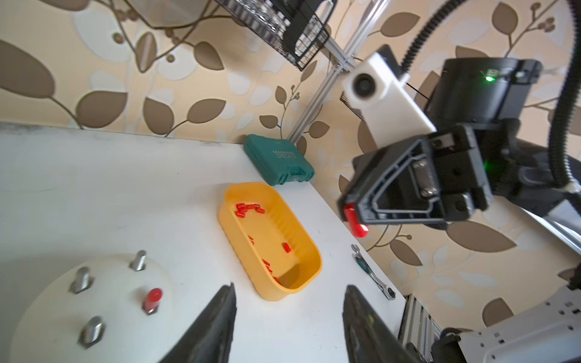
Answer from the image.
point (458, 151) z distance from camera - 0.166 meters.
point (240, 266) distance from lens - 0.392 meters.
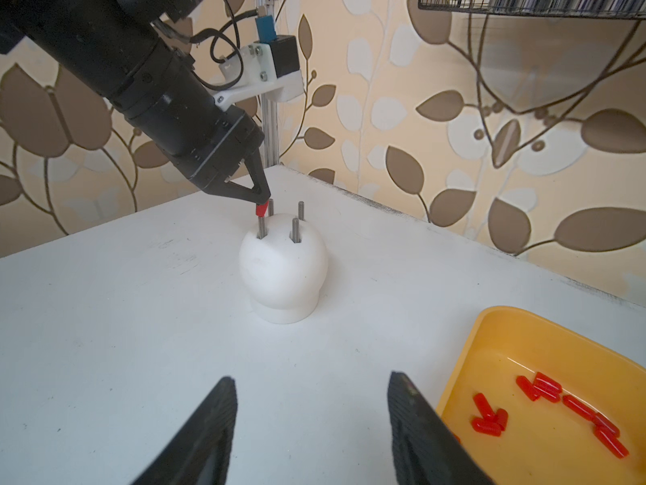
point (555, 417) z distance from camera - 0.288 meters.
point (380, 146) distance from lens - 0.597 meters.
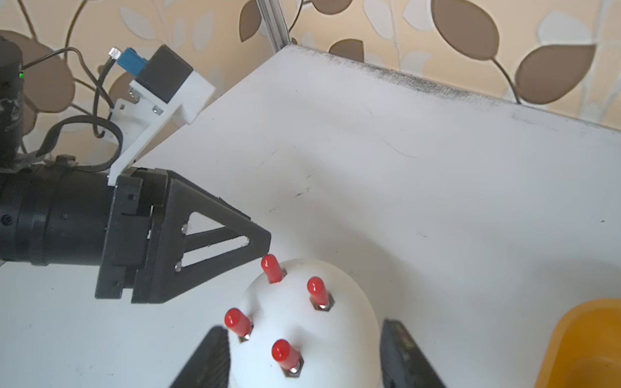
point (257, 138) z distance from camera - 0.551 meters.
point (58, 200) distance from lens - 0.197 meters.
